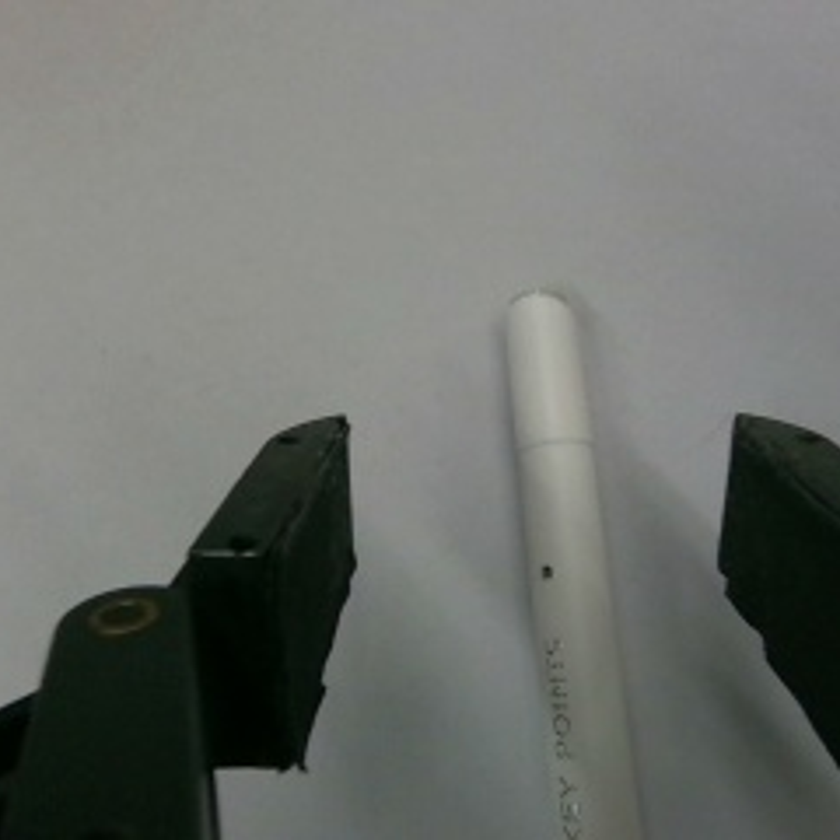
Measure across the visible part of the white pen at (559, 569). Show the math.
True size ~ 1.2 cm
Opposite edges: (530, 573), (606, 564)
Size in pixels = sqrt((606 - 530)**2 + (573 - 564)**2) = 77 px
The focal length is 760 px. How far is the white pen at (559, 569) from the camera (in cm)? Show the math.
Distance from the camera = focal length * true size / size in pixels = 760 * 1.2 / 77 = 11.8 cm
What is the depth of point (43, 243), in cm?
15.4
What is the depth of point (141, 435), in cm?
14.0
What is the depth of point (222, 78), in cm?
16.3
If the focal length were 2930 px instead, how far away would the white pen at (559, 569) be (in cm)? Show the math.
Distance from the camera = focal length * true size / size in pixels = 2930 * 1.2 / 77 = 45.7 cm
